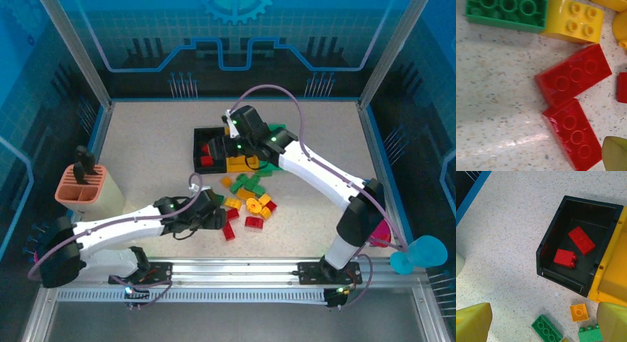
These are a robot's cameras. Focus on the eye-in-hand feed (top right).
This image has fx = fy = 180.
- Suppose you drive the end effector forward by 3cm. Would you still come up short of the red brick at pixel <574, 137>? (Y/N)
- Y
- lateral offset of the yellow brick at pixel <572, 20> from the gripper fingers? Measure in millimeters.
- 39mm right or so.
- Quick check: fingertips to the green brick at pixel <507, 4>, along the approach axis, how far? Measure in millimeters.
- Close to 89mm.
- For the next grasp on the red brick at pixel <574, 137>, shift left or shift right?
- That's right.
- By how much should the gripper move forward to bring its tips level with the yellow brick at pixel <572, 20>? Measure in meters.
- About 0.095m along the axis.
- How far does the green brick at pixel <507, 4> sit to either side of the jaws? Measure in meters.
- Estimate: 0.017m left.
